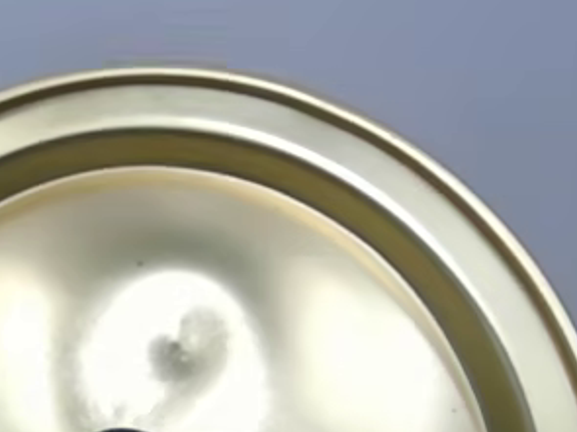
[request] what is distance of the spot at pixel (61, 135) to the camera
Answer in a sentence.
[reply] The camera sees the spot at pixel (61, 135) at a depth of 14.2 centimetres.
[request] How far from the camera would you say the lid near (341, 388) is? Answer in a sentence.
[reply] The range from the camera to the lid near (341, 388) is 14.1 centimetres.
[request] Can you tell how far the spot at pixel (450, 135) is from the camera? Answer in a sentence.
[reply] The z-distance from the camera to the spot at pixel (450, 135) is 26.0 centimetres.
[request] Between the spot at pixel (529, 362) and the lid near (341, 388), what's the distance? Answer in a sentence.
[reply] In the real scene, the spot at pixel (529, 362) and the lid near (341, 388) are separated by 3.2 centimetres, point to point.
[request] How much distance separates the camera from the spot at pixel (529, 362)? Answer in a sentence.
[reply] From the lens, the spot at pixel (529, 362) is about 13.5 centimetres away.
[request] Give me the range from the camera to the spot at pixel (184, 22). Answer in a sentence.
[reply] By my estimate, the spot at pixel (184, 22) is 22.3 centimetres from the camera.
